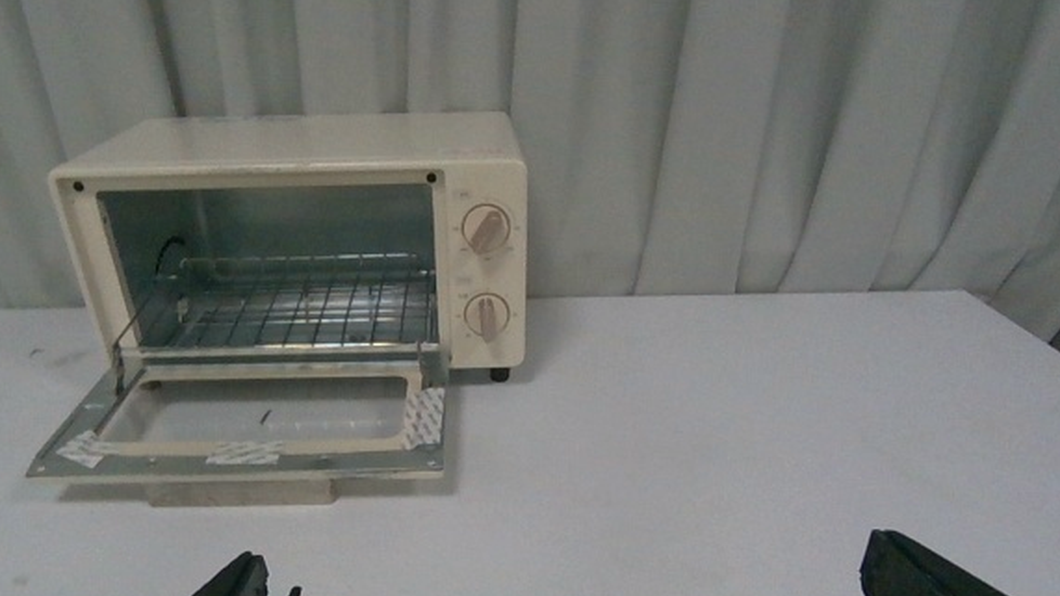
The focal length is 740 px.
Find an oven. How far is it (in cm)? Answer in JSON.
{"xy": [292, 275], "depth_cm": 75.8}
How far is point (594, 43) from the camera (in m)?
0.677
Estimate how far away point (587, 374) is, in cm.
70.6
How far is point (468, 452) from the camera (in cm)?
57.8
